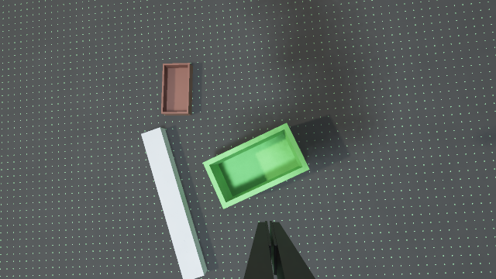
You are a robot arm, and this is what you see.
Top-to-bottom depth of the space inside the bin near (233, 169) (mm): 48
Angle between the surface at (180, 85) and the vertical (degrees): 90
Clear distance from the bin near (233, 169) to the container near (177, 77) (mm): 70
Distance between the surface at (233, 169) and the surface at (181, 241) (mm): 109
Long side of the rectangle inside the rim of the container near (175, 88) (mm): 62
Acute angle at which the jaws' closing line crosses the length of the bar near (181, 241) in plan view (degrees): 72
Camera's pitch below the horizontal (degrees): 83
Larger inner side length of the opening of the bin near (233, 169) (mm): 92
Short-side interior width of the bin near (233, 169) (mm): 45
